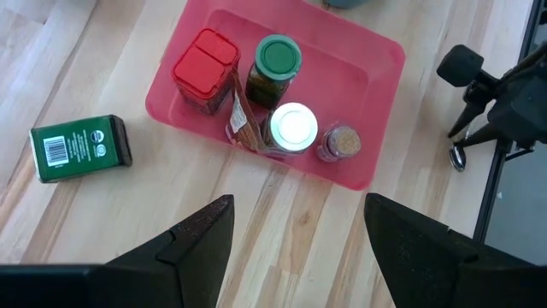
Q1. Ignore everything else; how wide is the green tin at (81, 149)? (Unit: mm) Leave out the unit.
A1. 57

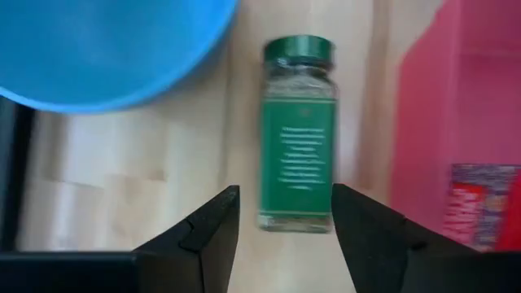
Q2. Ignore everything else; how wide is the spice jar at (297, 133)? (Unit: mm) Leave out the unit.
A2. 39

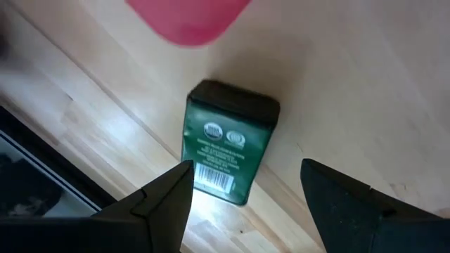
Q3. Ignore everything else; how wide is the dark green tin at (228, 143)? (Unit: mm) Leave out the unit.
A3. 55

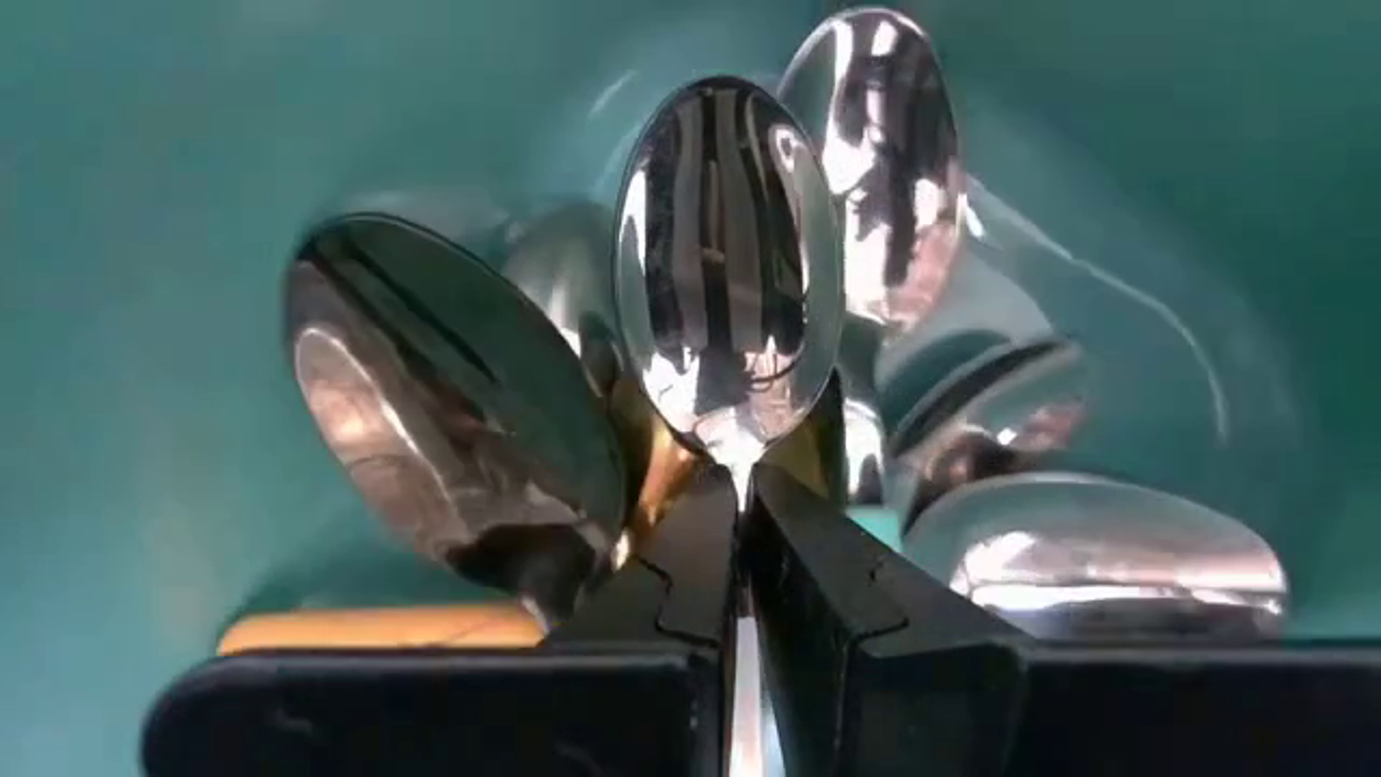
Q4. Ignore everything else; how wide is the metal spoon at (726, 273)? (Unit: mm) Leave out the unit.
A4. 34

